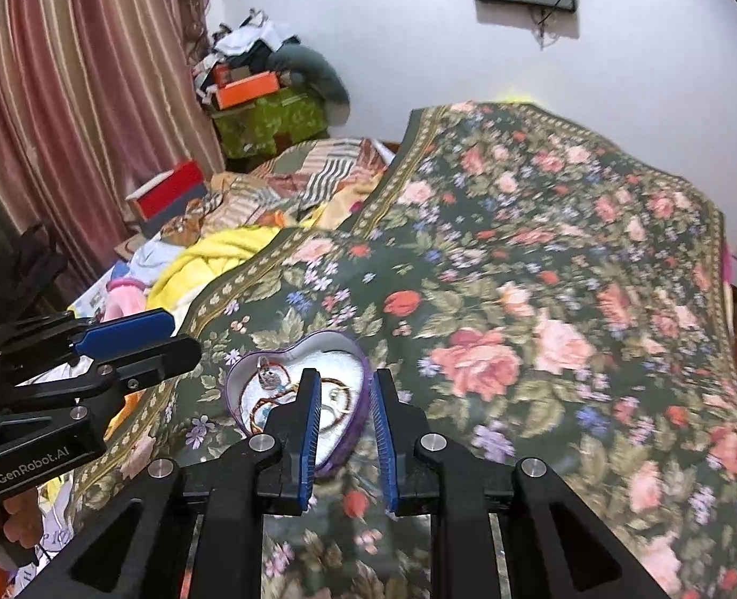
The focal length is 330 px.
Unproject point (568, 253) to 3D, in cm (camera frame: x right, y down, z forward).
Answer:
(23.3, -5.2, 33.0)

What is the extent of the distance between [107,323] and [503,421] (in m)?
0.239

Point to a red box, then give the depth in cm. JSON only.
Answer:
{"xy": [167, 194], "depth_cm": 93.0}

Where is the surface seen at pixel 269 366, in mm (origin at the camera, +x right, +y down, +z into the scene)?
(-71, 49, 229)

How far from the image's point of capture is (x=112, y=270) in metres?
0.701

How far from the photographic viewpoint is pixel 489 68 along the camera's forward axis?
1029mm

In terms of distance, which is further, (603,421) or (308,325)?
(308,325)

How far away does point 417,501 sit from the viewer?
61 millimetres

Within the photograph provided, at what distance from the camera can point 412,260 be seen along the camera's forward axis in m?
0.298

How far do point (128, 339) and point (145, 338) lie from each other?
11 millimetres

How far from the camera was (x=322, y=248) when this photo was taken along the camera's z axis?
33.1 centimetres

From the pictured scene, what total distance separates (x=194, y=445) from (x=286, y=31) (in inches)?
66.48

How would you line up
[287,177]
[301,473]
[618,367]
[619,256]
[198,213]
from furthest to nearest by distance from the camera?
[287,177]
[198,213]
[619,256]
[618,367]
[301,473]

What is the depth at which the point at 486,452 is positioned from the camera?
0.592ft

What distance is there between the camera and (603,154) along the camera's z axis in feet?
1.595

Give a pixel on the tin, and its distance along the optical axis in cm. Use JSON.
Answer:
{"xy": [256, 367], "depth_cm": 22.7}

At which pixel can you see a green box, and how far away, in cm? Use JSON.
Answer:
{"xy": [271, 119], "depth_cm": 127.9}

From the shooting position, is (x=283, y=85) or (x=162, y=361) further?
(x=283, y=85)

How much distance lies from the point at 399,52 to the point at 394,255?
135.6cm

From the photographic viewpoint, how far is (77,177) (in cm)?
99.2
